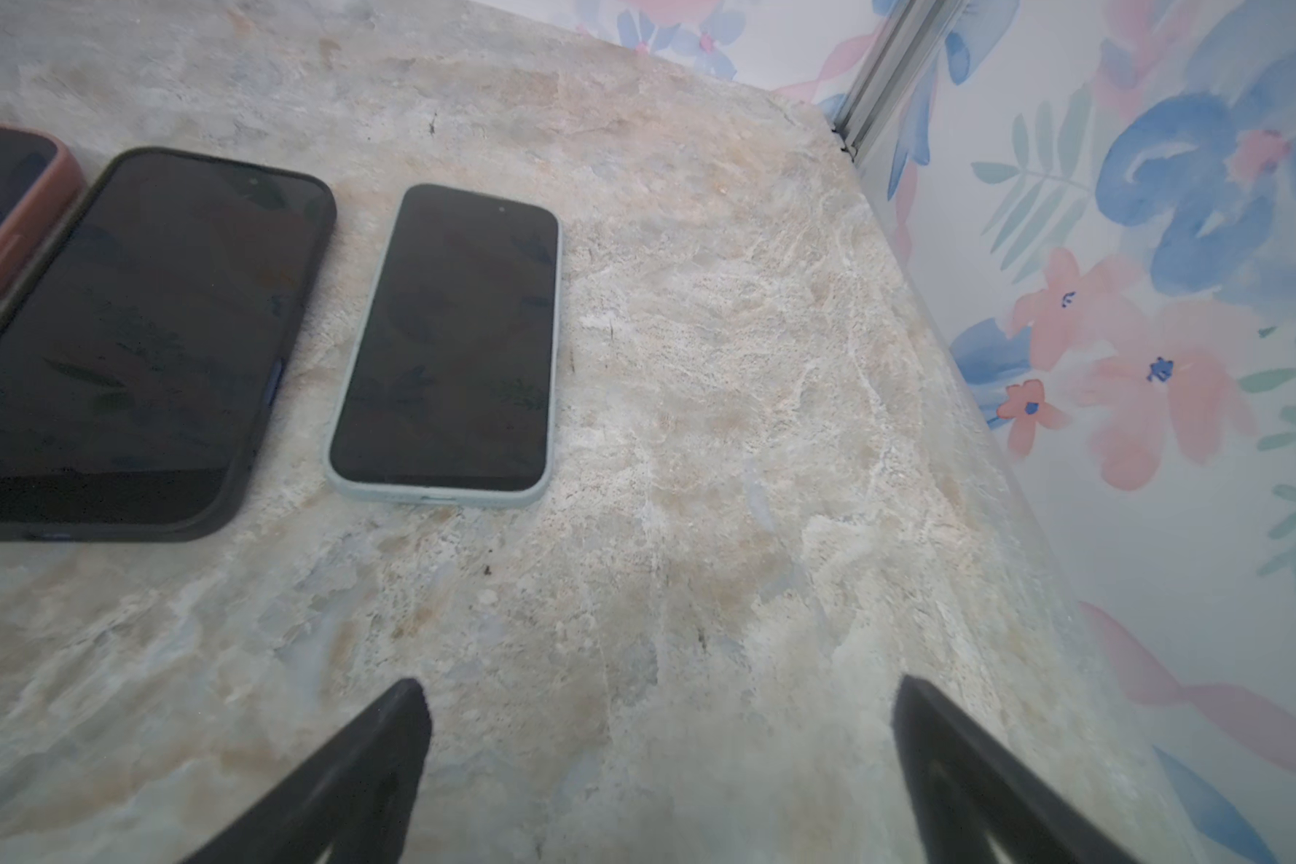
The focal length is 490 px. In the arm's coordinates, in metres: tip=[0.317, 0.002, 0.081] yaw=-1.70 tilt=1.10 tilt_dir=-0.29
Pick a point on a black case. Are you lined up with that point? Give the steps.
Black case: pixel (151, 331)
Where the gripper would land if lowered vertically: (590, 741)
Gap right in the image ≈ -0.156 m
Gap up in the image ≈ 0.107 m
Image right, in the arm's axes = (cos(yaw), sin(yaw)) = (cos(-1.70), sin(-1.70)) = (-0.129, -0.992)
Image up, in the arm's axes = (-sin(yaw), cos(yaw)) = (0.992, -0.129)
Move = gap right · image right + gap up · image up = -0.156 · (-0.129, -0.992) + 0.107 · (0.992, -0.129) = (0.126, 0.141) m
New position = tip + move = (0.317, 0.002) + (0.126, 0.141) = (0.443, 0.143) m
Distance to move = √(0.126² + 0.141²) = 0.189 m
Lined up (within 0.02 m)? 0.189 ≥ 0.02, so no
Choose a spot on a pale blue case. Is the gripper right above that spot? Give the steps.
Pale blue case: pixel (446, 338)
Where the gripper would land if lowered vertically: (590, 741)
Gap right in the image ≈ -0.069 m
Gap up in the image ≈ 0.125 m
Image right, in the arm's axes = (cos(yaw), sin(yaw)) = (cos(-1.70), sin(-1.70)) = (-0.129, -0.992)
Image up, in the arm's axes = (-sin(yaw), cos(yaw)) = (0.992, -0.129)
Move = gap right · image right + gap up · image up = -0.069 · (-0.129, -0.992) + 0.125 · (0.992, -0.129) = (0.133, 0.052) m
New position = tip + move = (0.317, 0.002) + (0.133, 0.052) = (0.450, 0.054) m
Distance to move = √(0.133² + 0.052²) = 0.143 m
Lined up (within 0.02 m)? 0.143 ≥ 0.02, so no
